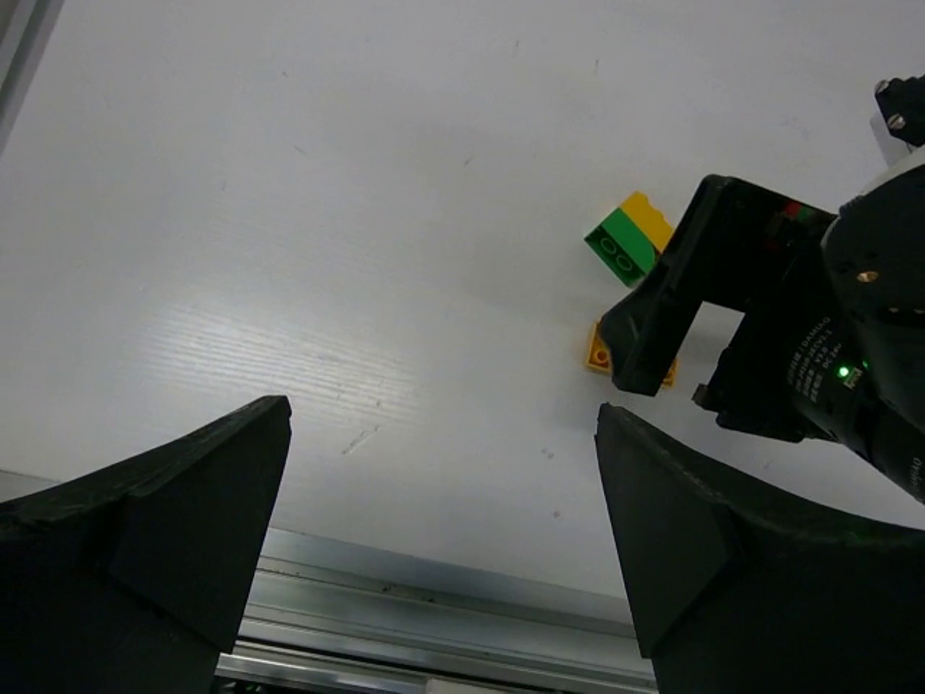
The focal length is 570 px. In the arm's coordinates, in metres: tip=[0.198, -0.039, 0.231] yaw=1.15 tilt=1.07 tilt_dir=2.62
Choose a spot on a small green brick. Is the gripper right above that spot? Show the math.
Small green brick: pixel (617, 242)
Spot straight below the gripper: (392, 438)
Gap right in the picture ≈ 0.143 m
Gap up in the picture ≈ 0.130 m
Picture right, in the arm's axes = (cos(yaw), sin(yaw)) = (cos(1.15), sin(1.15)) = (0.408, 0.913)
Picture up, in the arm's axes = (-sin(yaw), cos(yaw)) = (-0.913, 0.408)
Move = gap right × picture right + gap up × picture up = 0.143 × (0.408, 0.913) + 0.130 × (-0.913, 0.408) = (-0.060, 0.184) m
Goal = tip + move = (0.198, -0.039) + (-0.060, 0.184) = (0.138, 0.145) m
Distance to move = √((-0.060)² + 0.184²) = 0.194 m
Lined up (within 0.02 m)? 0.194 ≥ 0.02, so no
